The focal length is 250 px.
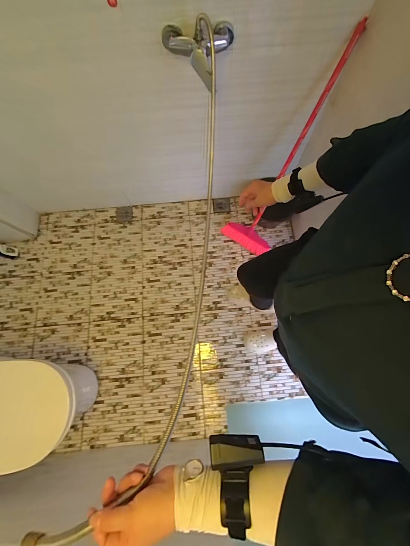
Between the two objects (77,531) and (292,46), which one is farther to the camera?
(292,46)

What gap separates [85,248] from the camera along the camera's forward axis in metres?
1.502

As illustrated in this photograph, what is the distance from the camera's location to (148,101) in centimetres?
85.5

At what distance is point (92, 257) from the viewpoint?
1.486 metres

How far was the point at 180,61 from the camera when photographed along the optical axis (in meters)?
0.705

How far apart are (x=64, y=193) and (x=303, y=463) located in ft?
5.168

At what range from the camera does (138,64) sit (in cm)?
71.6

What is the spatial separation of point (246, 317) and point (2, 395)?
3.372 feet

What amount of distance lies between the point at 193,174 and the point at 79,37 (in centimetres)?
71.0

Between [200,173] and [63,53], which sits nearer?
[63,53]

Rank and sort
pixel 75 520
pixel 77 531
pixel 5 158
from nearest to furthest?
pixel 77 531 < pixel 75 520 < pixel 5 158

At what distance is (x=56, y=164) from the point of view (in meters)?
1.208

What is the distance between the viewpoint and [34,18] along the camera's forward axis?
61.8 centimetres

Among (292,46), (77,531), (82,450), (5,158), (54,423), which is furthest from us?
(82,450)

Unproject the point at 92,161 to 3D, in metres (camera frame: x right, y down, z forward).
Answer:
(-0.539, -0.546, 1.177)

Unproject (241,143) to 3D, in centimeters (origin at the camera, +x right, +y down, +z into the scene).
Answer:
(16.8, -60.2, 110.0)

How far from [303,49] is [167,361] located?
54.88 inches

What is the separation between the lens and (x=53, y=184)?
4.391 feet

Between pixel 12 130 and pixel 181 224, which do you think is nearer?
pixel 12 130

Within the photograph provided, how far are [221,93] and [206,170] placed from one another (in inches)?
17.60

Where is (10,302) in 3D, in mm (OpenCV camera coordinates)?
(-1076, 149, 1446)

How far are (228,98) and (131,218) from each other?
3.004 ft

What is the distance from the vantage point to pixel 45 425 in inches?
36.51
